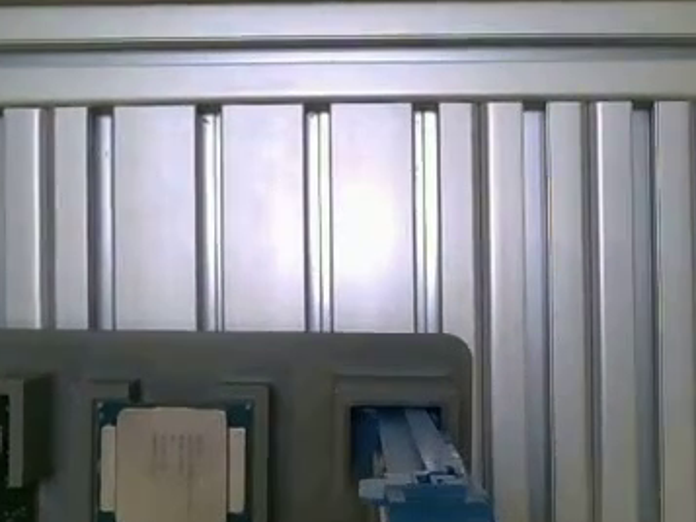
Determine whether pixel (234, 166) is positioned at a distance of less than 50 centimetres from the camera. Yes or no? Yes
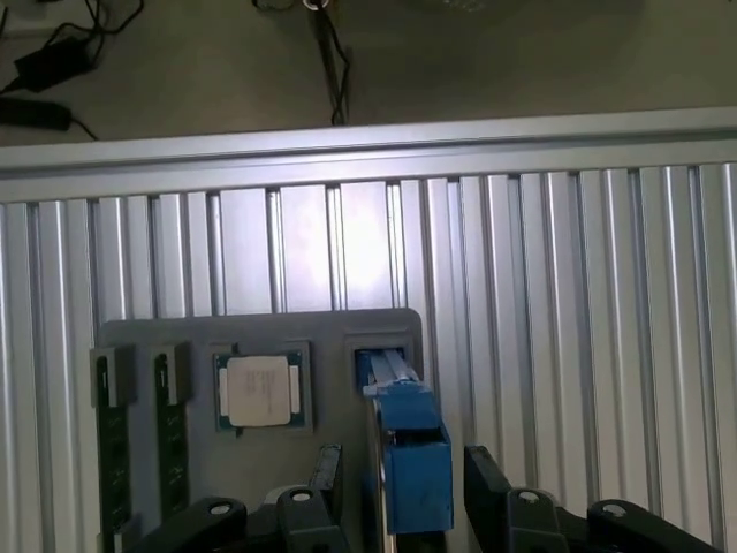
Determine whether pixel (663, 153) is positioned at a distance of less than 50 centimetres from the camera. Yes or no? Yes
